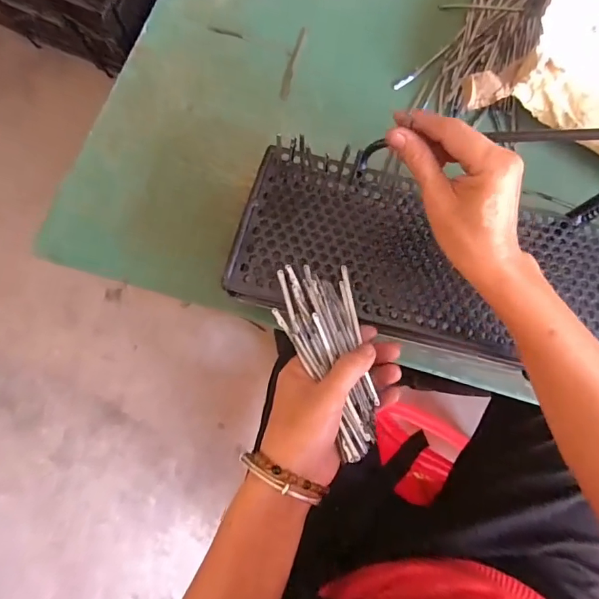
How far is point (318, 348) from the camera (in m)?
0.342
